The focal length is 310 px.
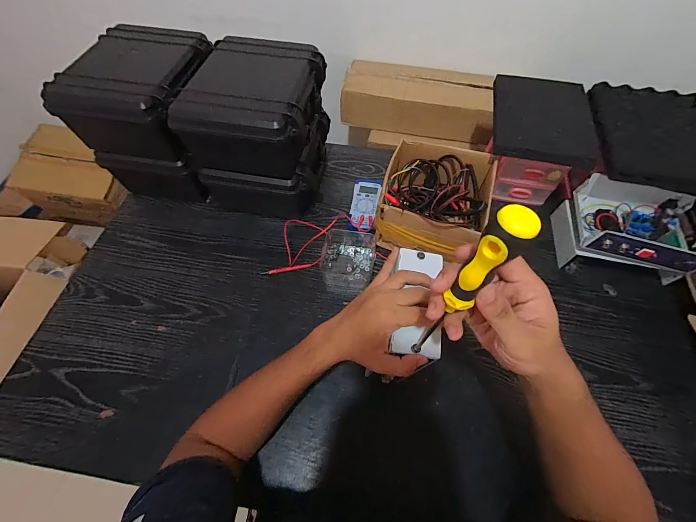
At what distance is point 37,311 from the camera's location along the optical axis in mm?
646

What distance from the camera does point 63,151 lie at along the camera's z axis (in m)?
1.262

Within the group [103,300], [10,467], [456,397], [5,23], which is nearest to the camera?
[456,397]

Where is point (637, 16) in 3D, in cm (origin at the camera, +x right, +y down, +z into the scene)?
(67.4, -57.0, 72.0)

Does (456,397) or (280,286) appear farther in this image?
(280,286)

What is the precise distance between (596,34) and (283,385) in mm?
1068

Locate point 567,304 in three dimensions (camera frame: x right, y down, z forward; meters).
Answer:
(0.436, 0.086, 0.613)

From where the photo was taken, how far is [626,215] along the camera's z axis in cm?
60.5

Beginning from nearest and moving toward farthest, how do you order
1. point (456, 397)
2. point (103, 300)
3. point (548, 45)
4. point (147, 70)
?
point (456, 397) < point (103, 300) < point (147, 70) < point (548, 45)

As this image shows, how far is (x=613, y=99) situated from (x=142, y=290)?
3.360 ft

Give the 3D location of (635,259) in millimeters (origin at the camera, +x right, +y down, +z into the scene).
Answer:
(524, -3, 562)

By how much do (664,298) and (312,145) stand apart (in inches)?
30.86

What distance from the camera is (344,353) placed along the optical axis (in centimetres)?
38.3

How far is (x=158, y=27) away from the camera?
725mm

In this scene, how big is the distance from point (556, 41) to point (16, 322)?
1.394m

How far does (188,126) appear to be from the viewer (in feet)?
1.817

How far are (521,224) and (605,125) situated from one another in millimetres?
634

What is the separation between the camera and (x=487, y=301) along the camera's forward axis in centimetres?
24.9

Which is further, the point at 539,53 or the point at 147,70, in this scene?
the point at 539,53

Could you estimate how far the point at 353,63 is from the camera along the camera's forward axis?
1046 millimetres

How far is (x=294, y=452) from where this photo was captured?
0.482 metres

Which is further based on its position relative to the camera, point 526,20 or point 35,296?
point 526,20

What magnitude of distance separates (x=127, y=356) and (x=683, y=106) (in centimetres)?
116.7
